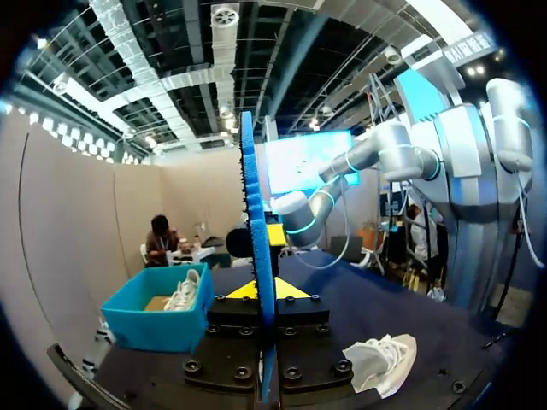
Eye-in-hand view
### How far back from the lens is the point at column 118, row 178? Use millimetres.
Approx. 1682 mm.

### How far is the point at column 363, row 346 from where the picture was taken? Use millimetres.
Approx. 160 mm.

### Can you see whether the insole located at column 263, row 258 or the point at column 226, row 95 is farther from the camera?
The point at column 226, row 95.

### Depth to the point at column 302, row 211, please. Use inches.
Approx. 19.2 in.

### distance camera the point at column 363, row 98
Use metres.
Approx. 5.316 m.

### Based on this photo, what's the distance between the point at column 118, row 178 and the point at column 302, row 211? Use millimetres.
Approx. 2415 mm.

